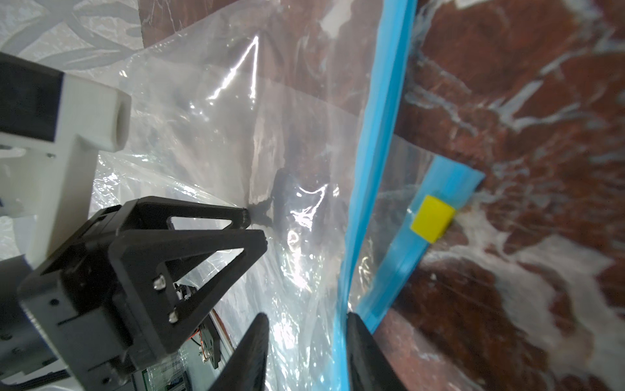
[request] Relative to the gripper's current aim, how far over and up or down is the blue zipper strip seen at <452, 181>? In centimetres, please.
[reply] Right by 4.9 cm, up by 5.9 cm.
[request] What's the approach-axis offset to the blue zipper strip seen at <452, 181> from the fingertips? In centimetres, please.
[reply] 0.6 cm.
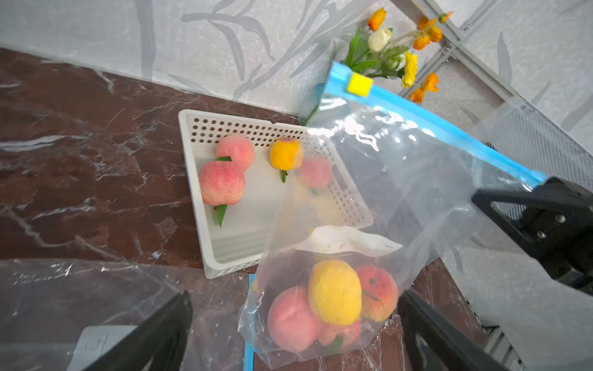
[request] Relative to the gripper's current aim, how far over and up or down is the blue zipper strip seen at <489, 155>? In centimetres, please.
[reply] Right by 18.9 cm, up by 2.1 cm.
[request] What's the approach-axis offset to the blue zipper strip seen at <489, 155> from the fingertips? In centimetres, please.
[reply] 13.0 cm.
